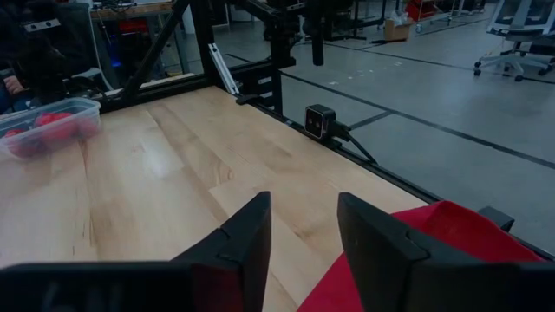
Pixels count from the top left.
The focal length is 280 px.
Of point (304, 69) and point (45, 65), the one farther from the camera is point (304, 69).
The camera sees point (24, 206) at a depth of 0.375 m.
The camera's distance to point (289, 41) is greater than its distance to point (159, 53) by 0.134 m.
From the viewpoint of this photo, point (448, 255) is 0.061 m away.
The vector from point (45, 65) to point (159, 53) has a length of 0.229 m.
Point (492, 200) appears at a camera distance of 1.283 m.
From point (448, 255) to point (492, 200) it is 1.558 m.
